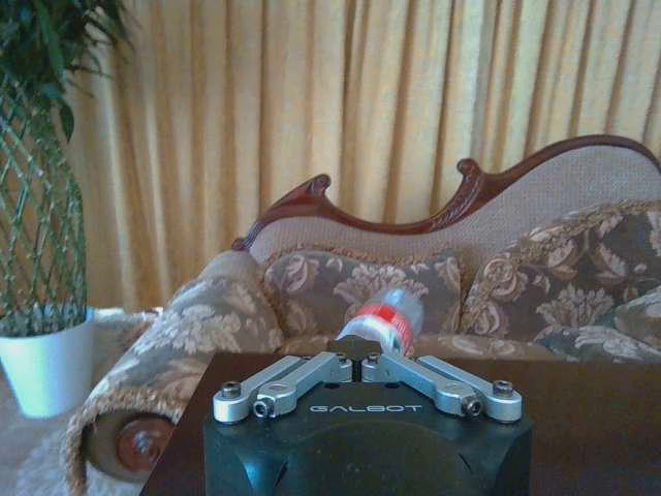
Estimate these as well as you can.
Query: Give the depth of the white pot at (x=46, y=366) relative to the camera.
[A] 95 centimeters [B] 225 centimeters [C] 146 centimeters
Result: [C]
Query: Give the depth of pixel (x=532, y=393) relative to the camera.
[A] 18 centimeters [B] 38 centimeters
Result: [B]
Query: Give the depth of pixel (x=224, y=102) relative to the camera.
[A] 196 centimeters [B] 305 centimeters [C] 474 centimeters [D] 126 centimeters
Result: [A]
Query: Give the depth of pixel (x=558, y=237) relative to the camera.
[A] 136 centimeters [B] 239 centimeters
Result: [A]
Query: Give the depth of pixel (x=177, y=68) relative to the camera.
[A] 191 centimeters [B] 87 centimeters [C] 419 centimeters
Result: [A]
Query: Give the depth of pixel (x=598, y=404) relative to the camera.
[A] 78 centimeters [B] 37 centimeters
Result: [B]
Query: Give the depth of pixel (x=168, y=66) relative to the camera.
[A] 270 centimeters [B] 94 centimeters [C] 190 centimeters [D] 134 centimeters
Result: [C]
